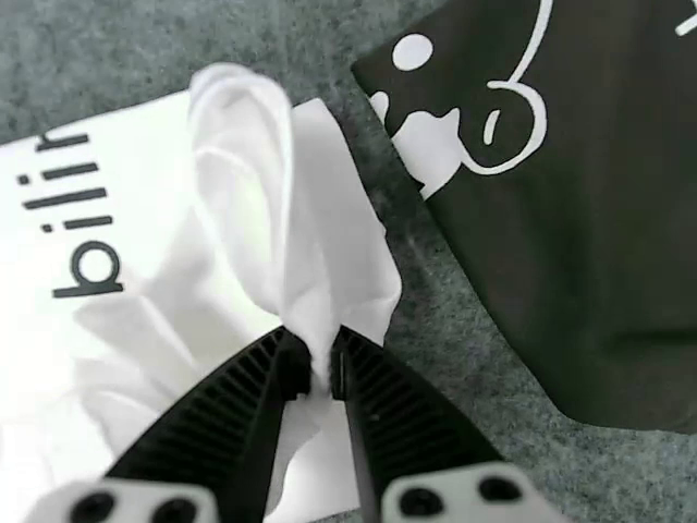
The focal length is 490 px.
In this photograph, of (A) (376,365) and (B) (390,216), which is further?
(B) (390,216)

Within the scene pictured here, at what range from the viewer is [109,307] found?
0.494 feet

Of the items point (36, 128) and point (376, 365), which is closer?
point (376, 365)

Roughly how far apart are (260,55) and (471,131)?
2.65 inches

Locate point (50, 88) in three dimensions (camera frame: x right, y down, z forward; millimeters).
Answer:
(-85, -50, 148)

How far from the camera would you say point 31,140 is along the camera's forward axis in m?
0.15

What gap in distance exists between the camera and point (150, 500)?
0.07 meters

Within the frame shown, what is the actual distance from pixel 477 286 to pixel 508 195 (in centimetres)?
2.9

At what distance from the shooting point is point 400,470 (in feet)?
0.27

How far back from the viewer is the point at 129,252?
5.87 inches

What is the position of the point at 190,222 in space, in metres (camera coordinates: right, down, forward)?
(-0.043, -0.010, 0.147)

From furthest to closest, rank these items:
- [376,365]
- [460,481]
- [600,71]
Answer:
[600,71] > [376,365] > [460,481]

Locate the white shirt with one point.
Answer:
(219, 229)

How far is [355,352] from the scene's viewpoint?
116 millimetres

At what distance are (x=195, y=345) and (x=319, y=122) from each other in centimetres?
7.6

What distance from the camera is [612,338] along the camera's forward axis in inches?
5.84

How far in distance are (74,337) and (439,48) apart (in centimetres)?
13.7

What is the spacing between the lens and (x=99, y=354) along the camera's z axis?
0.495 feet
